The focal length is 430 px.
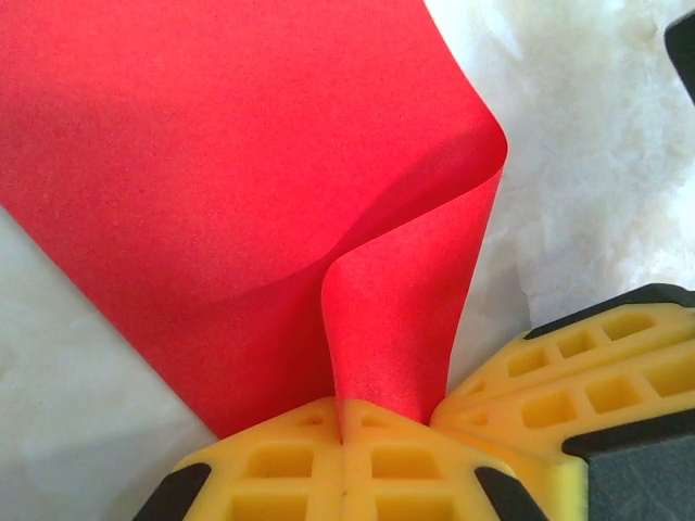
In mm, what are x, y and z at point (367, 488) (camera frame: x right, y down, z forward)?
(4, 31, 58)

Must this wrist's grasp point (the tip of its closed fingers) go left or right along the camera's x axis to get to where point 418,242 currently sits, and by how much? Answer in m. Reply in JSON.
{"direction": "right", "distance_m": 0.018}

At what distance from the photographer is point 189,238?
76 millimetres

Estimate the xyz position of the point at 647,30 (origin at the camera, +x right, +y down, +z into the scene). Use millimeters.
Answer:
(115, -87, 159)

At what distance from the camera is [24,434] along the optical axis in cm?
6.6

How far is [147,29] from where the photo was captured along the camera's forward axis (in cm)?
7.1

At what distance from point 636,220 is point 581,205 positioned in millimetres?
39

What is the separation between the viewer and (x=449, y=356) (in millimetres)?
111

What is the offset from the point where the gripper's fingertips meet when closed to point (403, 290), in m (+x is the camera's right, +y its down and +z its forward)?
(0.014, -0.028, 0.007)

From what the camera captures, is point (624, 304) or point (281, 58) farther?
point (624, 304)

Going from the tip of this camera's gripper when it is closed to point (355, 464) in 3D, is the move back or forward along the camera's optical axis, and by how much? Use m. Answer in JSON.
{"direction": "back", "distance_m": 0.030}

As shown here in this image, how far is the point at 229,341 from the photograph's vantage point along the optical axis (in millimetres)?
81

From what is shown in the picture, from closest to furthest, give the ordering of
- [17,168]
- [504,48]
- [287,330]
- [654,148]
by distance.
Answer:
[17,168], [287,330], [504,48], [654,148]

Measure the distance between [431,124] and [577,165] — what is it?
0.066m

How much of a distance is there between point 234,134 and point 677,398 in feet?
0.286

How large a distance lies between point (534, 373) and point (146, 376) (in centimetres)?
8.0

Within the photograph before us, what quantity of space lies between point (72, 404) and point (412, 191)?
0.081 meters

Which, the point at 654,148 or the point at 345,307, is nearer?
the point at 345,307

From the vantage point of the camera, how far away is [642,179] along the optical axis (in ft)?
0.536

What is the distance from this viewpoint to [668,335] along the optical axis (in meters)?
0.083

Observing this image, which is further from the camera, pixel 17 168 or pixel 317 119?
pixel 317 119

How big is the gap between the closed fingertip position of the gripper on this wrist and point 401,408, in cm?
1.6

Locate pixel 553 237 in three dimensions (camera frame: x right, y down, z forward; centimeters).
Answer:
(6.8, -0.9, 13.5)

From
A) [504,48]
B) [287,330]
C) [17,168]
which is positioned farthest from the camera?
[504,48]

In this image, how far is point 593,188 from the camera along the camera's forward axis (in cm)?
14.6

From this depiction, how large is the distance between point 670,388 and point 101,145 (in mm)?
105

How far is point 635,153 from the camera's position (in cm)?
16.0
